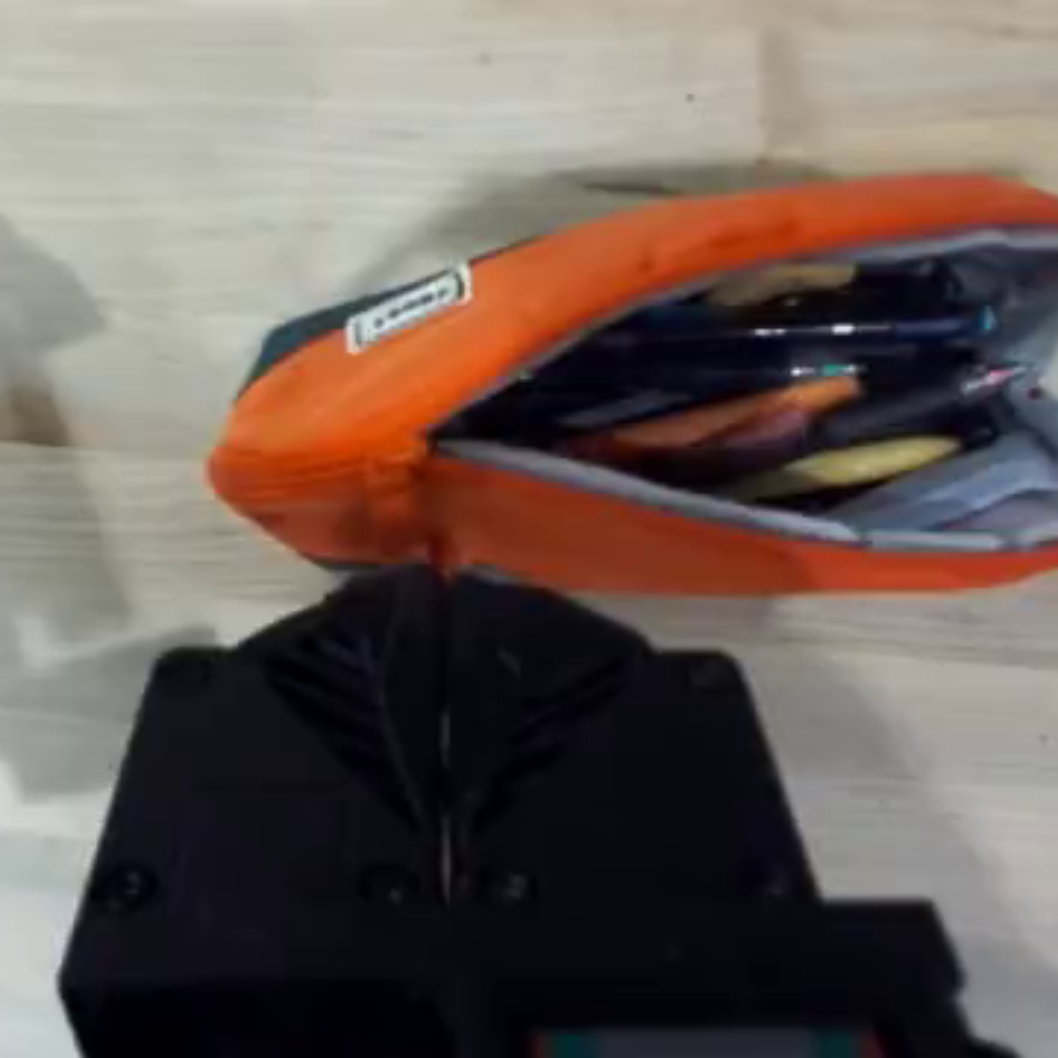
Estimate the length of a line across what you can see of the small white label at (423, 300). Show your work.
Real span ≈ 3.7 cm
Opposite edges: (346, 338), (471, 278)
Span in pixels = sqrt((471 - 346)^2 + (338 - 278)^2) = 139 px
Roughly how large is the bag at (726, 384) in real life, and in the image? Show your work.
Real span ≈ 20.9 cm
Opposite edges: (248, 384), (1038, 384)
Span in pixels = 1038 - 248 = 790 px
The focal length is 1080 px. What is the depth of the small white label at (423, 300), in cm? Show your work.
Depth = focal length * real span / span in pixels = 1080 * 3.7 / 139 = 28.7 cm
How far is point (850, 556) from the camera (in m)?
0.244
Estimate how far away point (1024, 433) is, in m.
0.283
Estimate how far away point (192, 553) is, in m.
0.351
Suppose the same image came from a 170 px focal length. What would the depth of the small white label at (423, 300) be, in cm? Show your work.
Depth = focal length * real span / span in pixels = 170 * 3.7 / 139 = 4.5 cm
